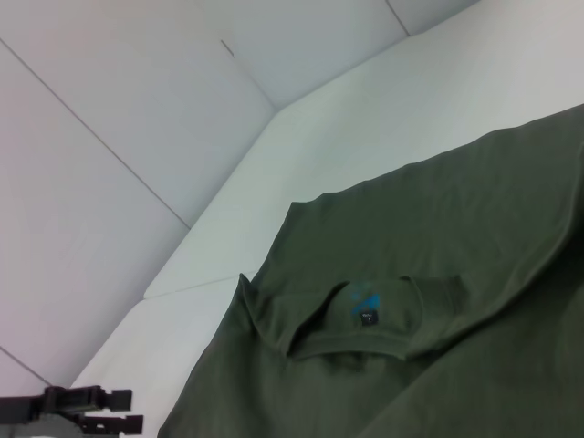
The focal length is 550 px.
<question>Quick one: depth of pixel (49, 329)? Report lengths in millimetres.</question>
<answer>973 mm</answer>
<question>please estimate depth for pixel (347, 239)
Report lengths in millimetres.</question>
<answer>647 mm</answer>
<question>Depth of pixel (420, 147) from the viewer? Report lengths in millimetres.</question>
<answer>710 mm</answer>
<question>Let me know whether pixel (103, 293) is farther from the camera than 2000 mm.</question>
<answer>no</answer>
